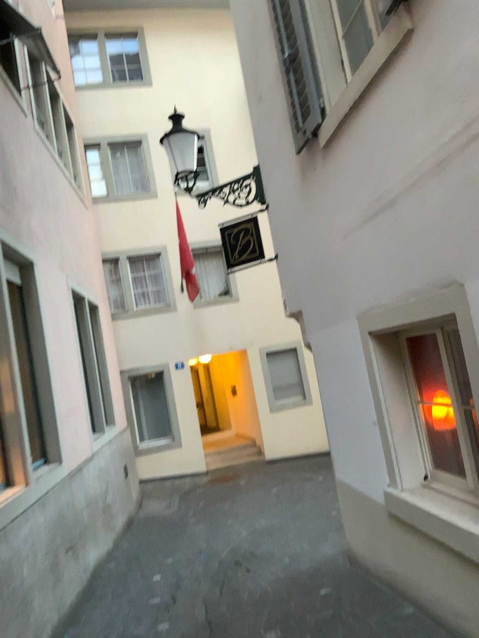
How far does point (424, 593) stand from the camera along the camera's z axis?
323cm

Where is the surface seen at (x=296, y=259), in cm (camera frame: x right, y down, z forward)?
(53, -48, 484)

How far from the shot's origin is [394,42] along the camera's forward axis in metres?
2.60

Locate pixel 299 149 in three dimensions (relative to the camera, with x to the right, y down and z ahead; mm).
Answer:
(462, -1231, 4039)

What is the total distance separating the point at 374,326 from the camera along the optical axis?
3270mm

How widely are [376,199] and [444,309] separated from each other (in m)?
0.83

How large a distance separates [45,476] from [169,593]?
1563mm

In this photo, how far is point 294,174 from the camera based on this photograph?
4387 millimetres

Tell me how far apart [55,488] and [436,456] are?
3204 mm

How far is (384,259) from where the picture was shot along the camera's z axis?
10.0 ft

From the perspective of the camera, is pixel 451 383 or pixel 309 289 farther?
pixel 309 289

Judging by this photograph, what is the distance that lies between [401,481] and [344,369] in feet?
2.90

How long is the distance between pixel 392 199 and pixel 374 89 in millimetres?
614

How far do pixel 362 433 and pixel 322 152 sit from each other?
204cm

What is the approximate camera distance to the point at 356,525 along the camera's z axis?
4227mm

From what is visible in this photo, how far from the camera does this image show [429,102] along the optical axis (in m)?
2.38

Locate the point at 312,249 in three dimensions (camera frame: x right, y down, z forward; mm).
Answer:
(597, -511, 4340)

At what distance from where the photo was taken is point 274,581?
467cm

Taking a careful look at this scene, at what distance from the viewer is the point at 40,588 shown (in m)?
4.04
